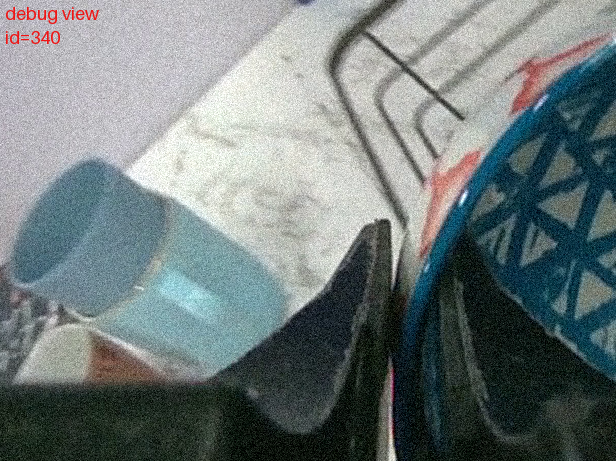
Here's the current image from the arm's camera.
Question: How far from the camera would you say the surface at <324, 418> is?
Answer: 67 millimetres.

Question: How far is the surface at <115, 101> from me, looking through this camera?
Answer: 725 millimetres.

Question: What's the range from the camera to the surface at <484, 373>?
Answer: 81 millimetres.

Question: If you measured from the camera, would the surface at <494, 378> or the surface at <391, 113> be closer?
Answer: The surface at <494, 378>.

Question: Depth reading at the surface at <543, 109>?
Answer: 106 millimetres.

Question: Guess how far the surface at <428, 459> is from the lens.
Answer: 119 millimetres.

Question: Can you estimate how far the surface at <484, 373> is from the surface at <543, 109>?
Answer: 42 millimetres.

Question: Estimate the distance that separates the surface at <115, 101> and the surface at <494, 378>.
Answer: 684 millimetres.

